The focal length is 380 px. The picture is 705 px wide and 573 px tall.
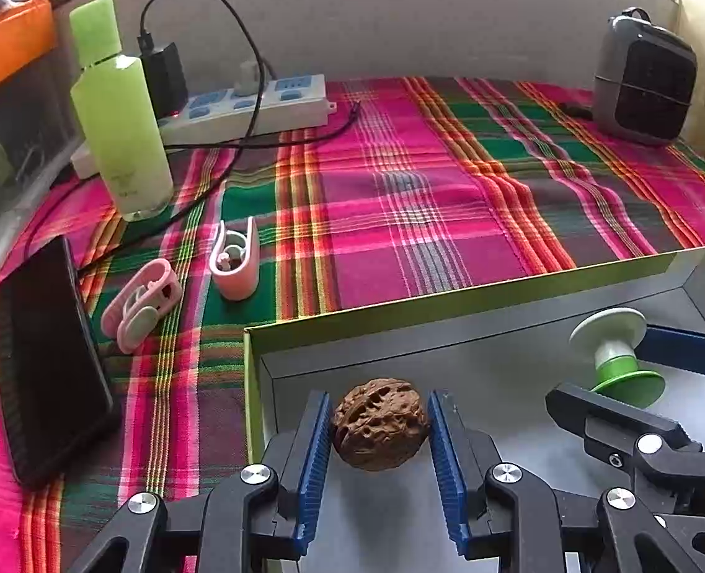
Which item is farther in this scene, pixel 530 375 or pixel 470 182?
pixel 470 182

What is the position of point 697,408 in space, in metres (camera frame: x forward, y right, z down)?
(0.119, 0.164, 0.057)

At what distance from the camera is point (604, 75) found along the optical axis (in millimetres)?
264

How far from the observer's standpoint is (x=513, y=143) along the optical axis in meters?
0.277

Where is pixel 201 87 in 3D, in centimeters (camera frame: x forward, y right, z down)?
(42.0, -19.9, -25.9)

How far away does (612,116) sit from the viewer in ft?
0.920

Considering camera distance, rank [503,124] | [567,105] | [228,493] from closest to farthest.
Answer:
1. [228,493]
2. [503,124]
3. [567,105]

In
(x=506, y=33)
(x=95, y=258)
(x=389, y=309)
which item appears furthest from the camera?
(x=506, y=33)

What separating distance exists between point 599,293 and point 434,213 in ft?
0.340

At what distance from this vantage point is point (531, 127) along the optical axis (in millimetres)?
300

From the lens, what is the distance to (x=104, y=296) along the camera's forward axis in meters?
0.189

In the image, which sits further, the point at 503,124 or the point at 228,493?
the point at 503,124

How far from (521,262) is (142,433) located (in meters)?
0.200

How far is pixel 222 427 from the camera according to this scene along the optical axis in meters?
0.137

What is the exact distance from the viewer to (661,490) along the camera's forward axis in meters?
0.061

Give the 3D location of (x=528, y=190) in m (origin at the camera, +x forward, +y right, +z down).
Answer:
(0.220, 0.111, -0.062)

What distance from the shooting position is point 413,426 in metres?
0.101

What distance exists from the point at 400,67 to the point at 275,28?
171 millimetres

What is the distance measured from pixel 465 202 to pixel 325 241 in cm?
8.8

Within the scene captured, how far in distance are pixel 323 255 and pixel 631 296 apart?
0.534 feet

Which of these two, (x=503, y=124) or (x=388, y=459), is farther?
(x=503, y=124)

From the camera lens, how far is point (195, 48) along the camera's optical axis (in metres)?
0.384

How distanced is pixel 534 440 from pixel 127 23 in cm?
57.1
